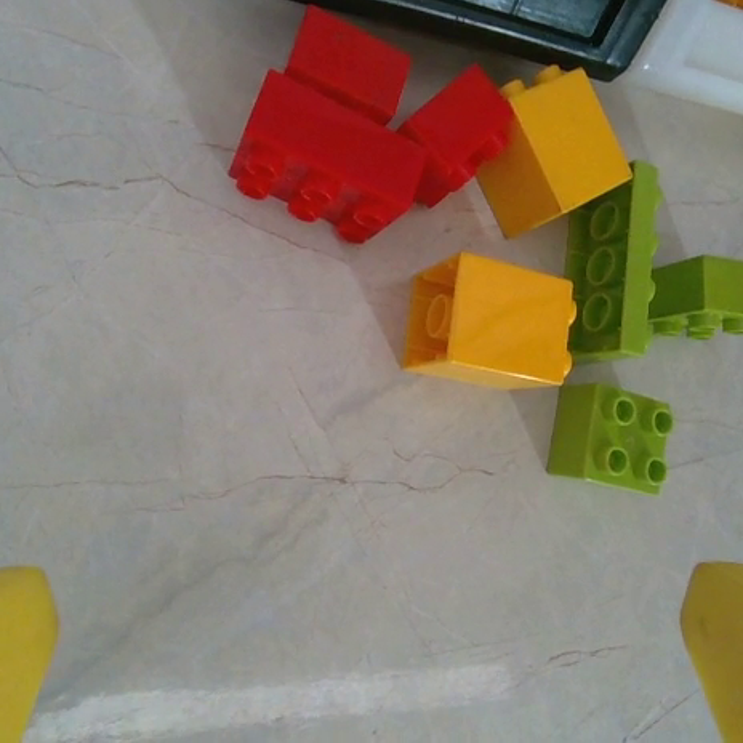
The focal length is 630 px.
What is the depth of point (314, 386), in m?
0.189
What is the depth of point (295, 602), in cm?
18.1
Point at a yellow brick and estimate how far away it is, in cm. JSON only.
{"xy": [490, 319], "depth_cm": 17.6}
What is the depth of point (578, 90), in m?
0.194
